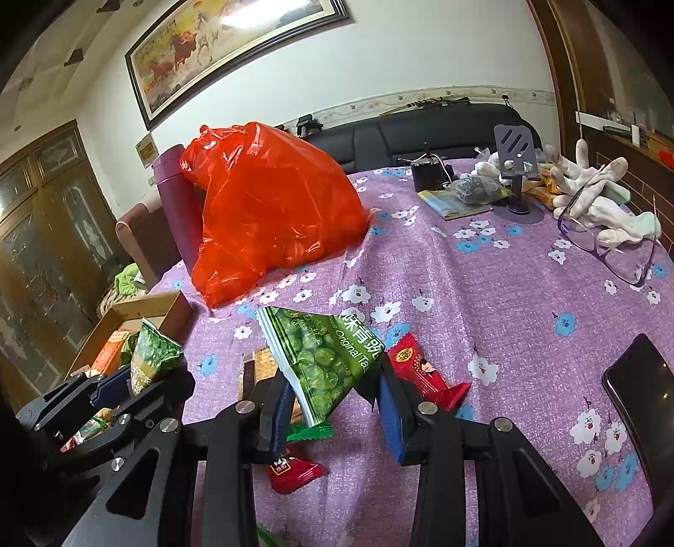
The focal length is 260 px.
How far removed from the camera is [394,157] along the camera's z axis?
1.193 m

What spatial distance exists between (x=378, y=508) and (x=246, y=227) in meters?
0.294

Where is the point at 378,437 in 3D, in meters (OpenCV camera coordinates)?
(0.028, 0.091, 0.140)

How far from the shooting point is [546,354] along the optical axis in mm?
136

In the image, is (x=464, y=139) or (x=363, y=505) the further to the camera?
(x=464, y=139)

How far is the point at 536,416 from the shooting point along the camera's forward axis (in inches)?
4.30

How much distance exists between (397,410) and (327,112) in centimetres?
170.9

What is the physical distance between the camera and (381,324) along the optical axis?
212 millimetres

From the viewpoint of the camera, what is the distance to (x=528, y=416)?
0.112 m

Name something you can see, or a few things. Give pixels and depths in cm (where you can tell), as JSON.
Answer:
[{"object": "phone stand", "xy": [516, 168], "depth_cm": 25.0}, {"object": "red plastic bag", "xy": [270, 202], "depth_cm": 28.1}, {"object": "cracker pack", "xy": [257, 362], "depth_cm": 19.0}, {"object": "black phone", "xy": [645, 387]}, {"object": "purple flask", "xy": [177, 202], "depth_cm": 34.4}]

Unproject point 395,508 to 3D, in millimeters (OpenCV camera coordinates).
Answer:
(34, 120, 101)

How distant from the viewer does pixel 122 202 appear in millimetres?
2228

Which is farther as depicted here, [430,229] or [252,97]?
[252,97]

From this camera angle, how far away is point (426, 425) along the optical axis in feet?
0.230

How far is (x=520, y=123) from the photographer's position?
88.5 centimetres

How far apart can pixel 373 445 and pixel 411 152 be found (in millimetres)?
1368

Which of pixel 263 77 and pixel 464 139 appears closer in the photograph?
pixel 464 139

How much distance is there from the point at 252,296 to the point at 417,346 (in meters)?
0.212
